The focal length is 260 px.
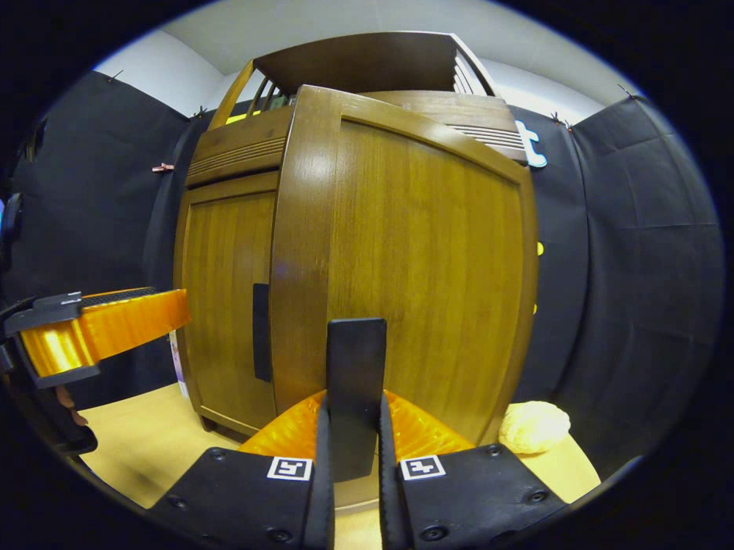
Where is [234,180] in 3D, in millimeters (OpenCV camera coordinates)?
(-213, -177, 338)

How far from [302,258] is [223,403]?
454 mm

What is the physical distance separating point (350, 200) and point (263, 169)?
0.275 meters

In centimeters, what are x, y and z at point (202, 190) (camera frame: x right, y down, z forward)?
(-28.7, -17.3, 34.9)

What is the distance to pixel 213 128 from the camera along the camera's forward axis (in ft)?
1.286

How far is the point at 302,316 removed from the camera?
0.443 ft

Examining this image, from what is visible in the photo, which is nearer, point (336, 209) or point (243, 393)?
point (336, 209)

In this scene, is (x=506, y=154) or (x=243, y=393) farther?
(x=243, y=393)

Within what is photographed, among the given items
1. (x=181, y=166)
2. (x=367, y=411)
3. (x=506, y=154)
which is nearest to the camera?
(x=367, y=411)

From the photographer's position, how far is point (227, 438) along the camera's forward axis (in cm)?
40.3

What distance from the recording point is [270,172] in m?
0.328

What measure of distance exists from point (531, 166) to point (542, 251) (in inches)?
16.15

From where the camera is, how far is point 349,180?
0.144 m

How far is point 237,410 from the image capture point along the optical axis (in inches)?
14.34

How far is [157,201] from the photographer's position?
74.1 centimetres

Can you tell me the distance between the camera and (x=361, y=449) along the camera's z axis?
0.108 m

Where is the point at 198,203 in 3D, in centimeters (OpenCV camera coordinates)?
(-29.1, -14.5, 34.9)

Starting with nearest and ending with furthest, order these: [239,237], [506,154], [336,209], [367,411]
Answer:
1. [367,411]
2. [336,209]
3. [506,154]
4. [239,237]

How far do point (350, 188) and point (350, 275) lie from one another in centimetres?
6.1

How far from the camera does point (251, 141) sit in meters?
0.339

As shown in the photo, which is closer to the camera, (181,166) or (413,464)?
(413,464)

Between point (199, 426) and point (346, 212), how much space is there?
28.03 inches

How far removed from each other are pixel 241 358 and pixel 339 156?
0.362 m
